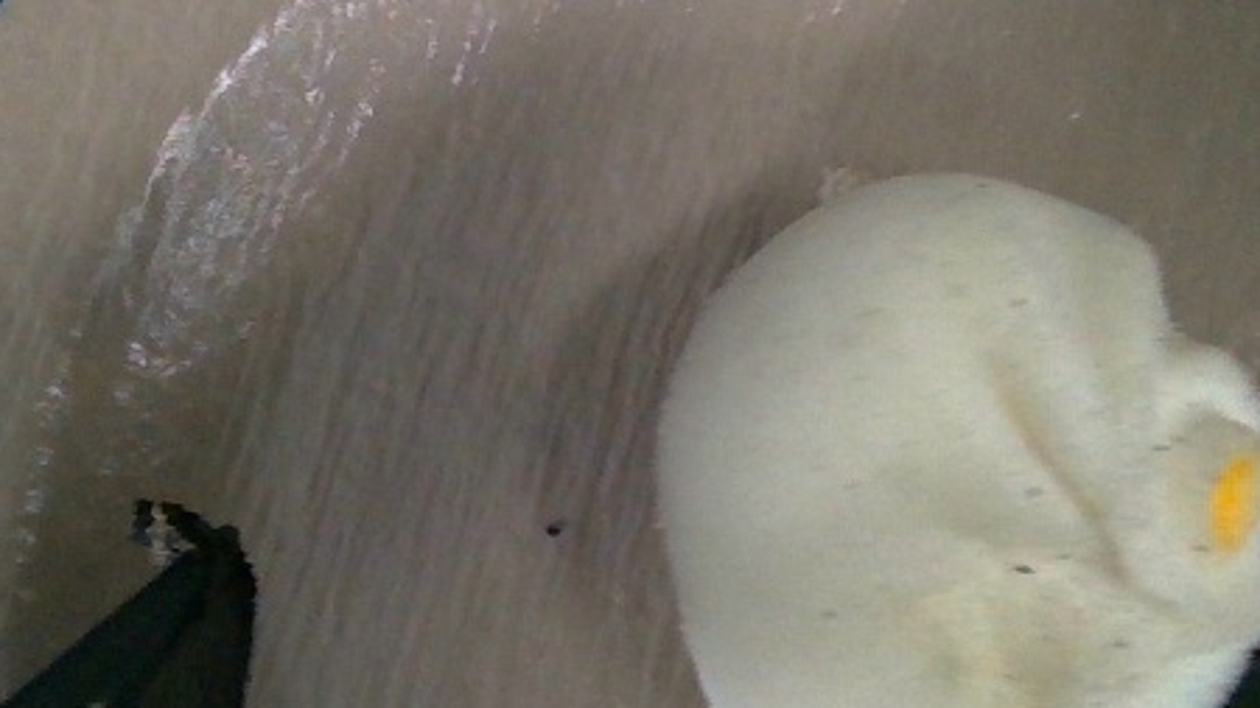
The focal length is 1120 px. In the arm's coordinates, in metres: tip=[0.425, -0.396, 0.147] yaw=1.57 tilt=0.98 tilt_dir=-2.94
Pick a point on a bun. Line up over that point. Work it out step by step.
Bun: at (964, 521)
Going straight down, the gripper lands at: (664, 561)
Offset right in the picture ≈ 0.025 m
Offset up in the picture ≈ -0.003 m
Picture right, in the arm's axes = (cos(yaw), sin(yaw)) = (cos(1.57), sin(1.57)) = (0.001, 1.000)
Picture up, in the arm's axes = (-sin(yaw), cos(yaw)) = (-1.000, 0.001)
Move = offset right × picture right + offset up × picture up = 0.025 × (0.001, 1.000) + (-0.003) × (-1.000, 0.001) = (0.003, 0.025) m
New position = tip + move = (0.425, -0.396) + (0.003, 0.025) = (0.428, -0.371) m
Length of the move = √(0.003² + 0.025²) = 0.025 m
Lined up before moving (within 0.02 m)? 0.025 ≥ 0.02, so no
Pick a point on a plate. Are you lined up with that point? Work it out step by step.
Plate: at (371, 200)
Going straight down, the gripper lands at: (664, 561)
Offset right in the picture ≈ -0.041 m
Offset up in the picture ≈ 0.053 m
Picture right, in the arm's axes = (cos(yaw), sin(yaw)) = (cos(1.57), sin(1.57)) = (0.001, 1.000)
Picture up, in the arm's axes = (-sin(yaw), cos(yaw)) = (-1.000, 0.001)
Move = offset right × picture right + offset up × picture up = -0.041 × (0.001, 1.000) + 0.053 × (-1.000, 0.001) = (-0.053, -0.041) m
New position = tip + move = (0.425, -0.396) + (-0.053, -0.041) = (0.372, -0.437) m
Length of the move = √((-0.053)² + (-0.041)²) = 0.067 m
Lined up (within 0.02 m)? 0.067 ≥ 0.02, so no
